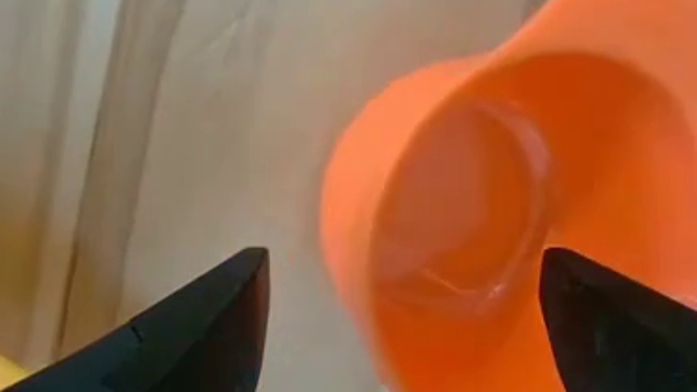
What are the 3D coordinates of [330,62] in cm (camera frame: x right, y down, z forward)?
(-0.5, -3.4, 15.4)

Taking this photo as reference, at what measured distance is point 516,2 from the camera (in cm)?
16.6

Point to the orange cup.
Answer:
[542,212]

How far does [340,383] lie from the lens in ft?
0.566

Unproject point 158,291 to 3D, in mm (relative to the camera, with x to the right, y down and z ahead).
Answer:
(-47, 24, 152)

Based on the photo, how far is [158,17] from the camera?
140 millimetres

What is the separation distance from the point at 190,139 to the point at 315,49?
3.8 cm

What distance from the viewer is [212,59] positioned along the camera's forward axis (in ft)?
0.477

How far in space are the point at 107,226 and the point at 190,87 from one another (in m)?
0.038

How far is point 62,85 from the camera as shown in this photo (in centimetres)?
13.7

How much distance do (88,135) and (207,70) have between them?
0.102 ft

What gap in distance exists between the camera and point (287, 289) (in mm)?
162

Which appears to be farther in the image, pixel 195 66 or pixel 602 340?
pixel 195 66

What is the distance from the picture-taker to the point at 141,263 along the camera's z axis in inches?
5.90

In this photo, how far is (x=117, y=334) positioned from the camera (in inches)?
2.86

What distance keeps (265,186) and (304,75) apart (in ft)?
0.097

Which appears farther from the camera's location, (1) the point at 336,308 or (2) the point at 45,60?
(1) the point at 336,308

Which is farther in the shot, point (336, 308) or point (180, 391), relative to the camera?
point (336, 308)
